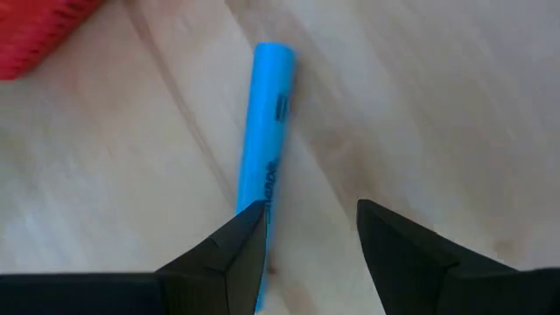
Question: to reach the blue marker seen at <275, 55> the gripper should move how much each direction in its frame
Answer: 1.3 cm left / 5.6 cm up / 2.3 cm forward

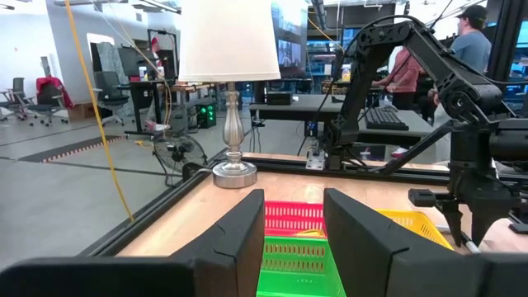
Question: to reach the red basket seen at <294, 218> the gripper should move how much each direction in its frame
Answer: 4.4 cm right / 25.3 cm down / 36.1 cm forward

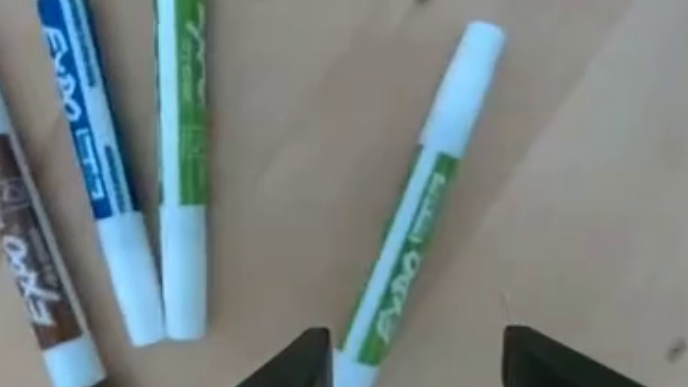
Question: to reach the green-and-white marker seen at <185, 166> the gripper should move how much each direction in its frame
Answer: 4.6 cm left / 2.8 cm up / 2.6 cm forward

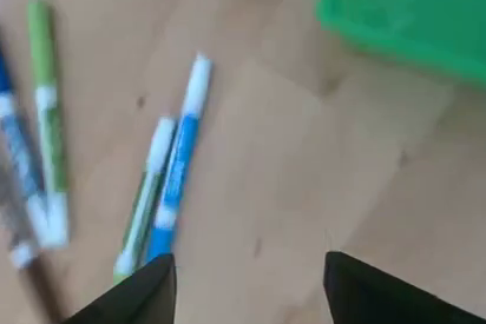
Question: to reach the blue marker seen at <25, 164> the gripper should move how much each direction in its frame
Answer: 10.9 cm left / 0.4 cm up / 9.9 cm forward

